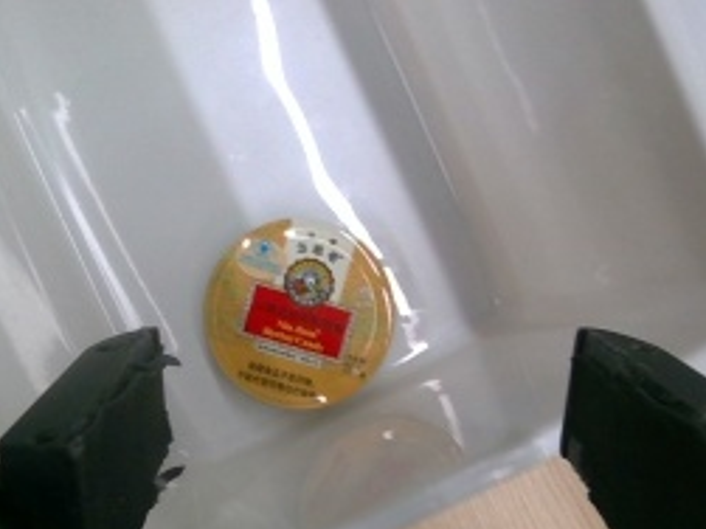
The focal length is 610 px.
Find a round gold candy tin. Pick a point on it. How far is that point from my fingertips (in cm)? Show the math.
Where the fingertips would meet: at (365, 370), depth ≈ 11.2 cm
Round gold candy tin: at (299, 299), depth ≈ 22.0 cm
Ahead = object depth - fingertip depth = 22.0 - 11.2 = 10.8 cm
Right of the fingertips ≈ -1.5 cm
Down from the fingertips ≈ -1.9 cm
Total distance = √(ahead² + right² + down²) = √(10.8² + (-1.5)² + (-1.9)²) = 11.1 cm
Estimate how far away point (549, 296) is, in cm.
22.9
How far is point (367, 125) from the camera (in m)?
0.247
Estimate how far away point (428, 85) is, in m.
0.247
